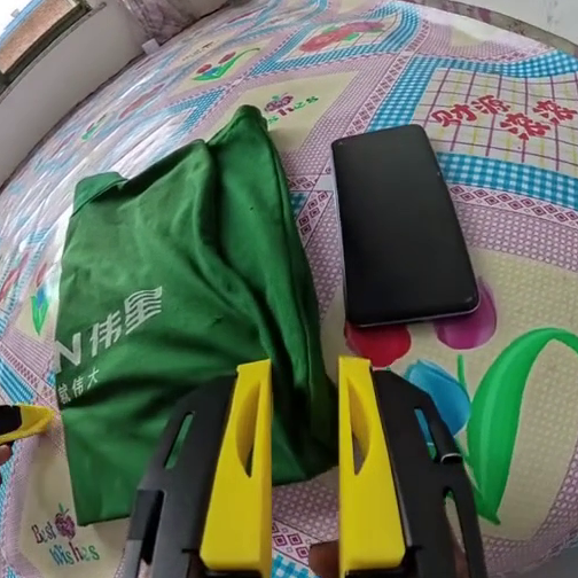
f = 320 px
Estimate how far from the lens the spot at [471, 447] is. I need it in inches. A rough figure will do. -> 6 in
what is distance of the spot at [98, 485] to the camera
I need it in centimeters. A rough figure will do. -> 25 cm
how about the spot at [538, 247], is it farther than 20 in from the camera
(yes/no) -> No
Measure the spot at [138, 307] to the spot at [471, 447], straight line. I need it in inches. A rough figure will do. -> 13 in
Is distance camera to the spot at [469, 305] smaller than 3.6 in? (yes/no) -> No
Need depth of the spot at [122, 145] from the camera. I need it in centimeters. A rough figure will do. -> 65 cm
